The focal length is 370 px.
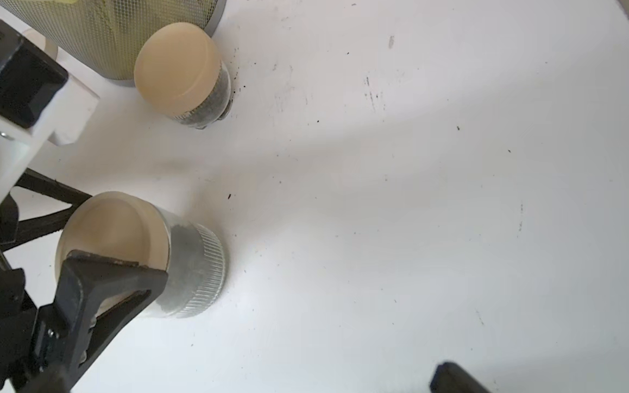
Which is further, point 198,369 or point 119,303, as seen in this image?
point 198,369

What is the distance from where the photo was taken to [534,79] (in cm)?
33.9

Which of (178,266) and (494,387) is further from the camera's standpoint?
(494,387)

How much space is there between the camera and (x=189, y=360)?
0.322 m

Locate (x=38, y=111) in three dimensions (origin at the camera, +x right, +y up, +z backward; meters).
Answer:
(-0.132, 0.038, -0.152)

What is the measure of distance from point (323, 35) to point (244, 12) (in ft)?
0.337

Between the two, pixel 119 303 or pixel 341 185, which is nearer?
pixel 119 303

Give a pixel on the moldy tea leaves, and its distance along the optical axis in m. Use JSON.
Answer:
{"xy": [209, 111], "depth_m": 0.345}

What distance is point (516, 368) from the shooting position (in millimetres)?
290

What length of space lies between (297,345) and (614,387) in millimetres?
206

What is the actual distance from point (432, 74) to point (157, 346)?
347 millimetres

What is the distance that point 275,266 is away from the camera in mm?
331

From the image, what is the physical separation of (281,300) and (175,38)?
0.245 metres

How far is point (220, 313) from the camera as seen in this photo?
0.328 meters

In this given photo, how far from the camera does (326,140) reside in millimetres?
352

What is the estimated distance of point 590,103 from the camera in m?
0.328

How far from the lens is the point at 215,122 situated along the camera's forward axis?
0.379 meters

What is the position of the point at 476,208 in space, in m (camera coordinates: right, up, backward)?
(0.123, -0.008, -0.319)
